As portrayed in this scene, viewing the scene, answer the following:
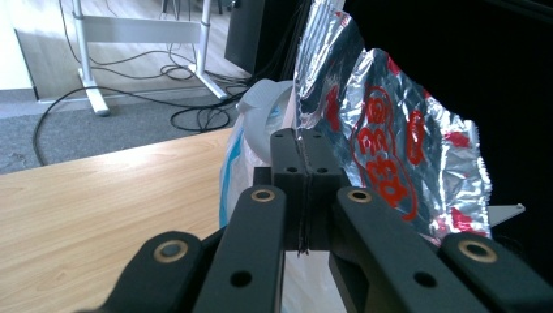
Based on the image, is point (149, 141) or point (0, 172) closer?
point (0, 172)

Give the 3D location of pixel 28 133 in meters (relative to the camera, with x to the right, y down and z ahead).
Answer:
(-1.166, -0.108, 1.318)

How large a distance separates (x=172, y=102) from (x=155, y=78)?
318mm

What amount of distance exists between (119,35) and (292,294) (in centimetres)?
192.5

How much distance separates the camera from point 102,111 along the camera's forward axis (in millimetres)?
1532

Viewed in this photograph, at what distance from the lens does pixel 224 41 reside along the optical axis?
113.52 inches

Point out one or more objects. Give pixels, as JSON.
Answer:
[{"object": "wrapper", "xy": [391, 157]}]

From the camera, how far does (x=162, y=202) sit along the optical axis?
1.482ft

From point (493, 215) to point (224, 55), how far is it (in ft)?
7.52

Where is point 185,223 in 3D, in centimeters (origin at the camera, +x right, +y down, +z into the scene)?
(-13.9, 10.3, 43.4)

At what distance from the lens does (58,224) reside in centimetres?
38.0

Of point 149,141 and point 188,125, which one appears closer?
point 149,141

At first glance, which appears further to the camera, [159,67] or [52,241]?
[159,67]

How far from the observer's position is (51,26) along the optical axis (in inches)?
86.07

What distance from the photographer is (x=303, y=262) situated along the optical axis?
240mm

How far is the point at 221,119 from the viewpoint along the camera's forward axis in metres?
1.83

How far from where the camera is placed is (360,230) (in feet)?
0.21

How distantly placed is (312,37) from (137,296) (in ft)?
0.46
